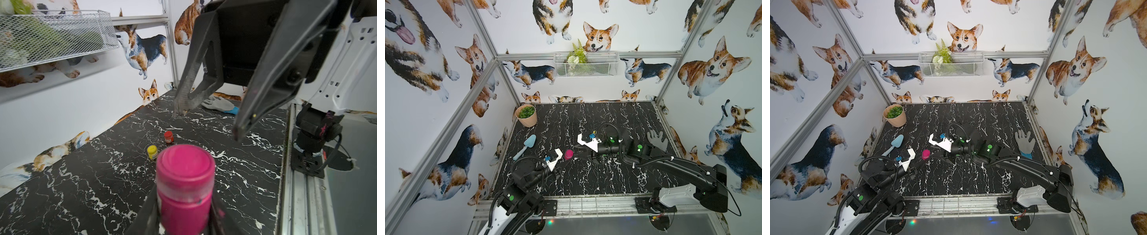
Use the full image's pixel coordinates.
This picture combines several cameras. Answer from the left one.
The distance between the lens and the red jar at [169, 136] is 509 mm.
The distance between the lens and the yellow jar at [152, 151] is 453 mm.
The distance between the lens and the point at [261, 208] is 320 mm.
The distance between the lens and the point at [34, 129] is 475 mm.
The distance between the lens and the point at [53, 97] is 502 mm.
